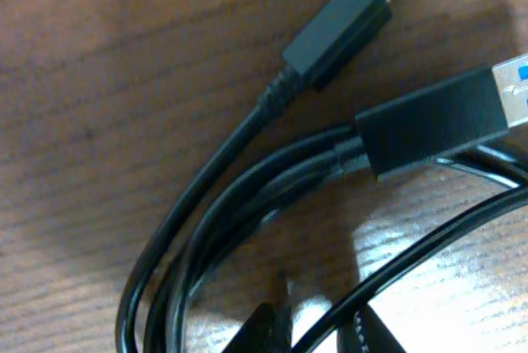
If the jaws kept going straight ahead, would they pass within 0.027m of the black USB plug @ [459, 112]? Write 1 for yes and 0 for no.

0

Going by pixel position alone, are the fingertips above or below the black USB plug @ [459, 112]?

below

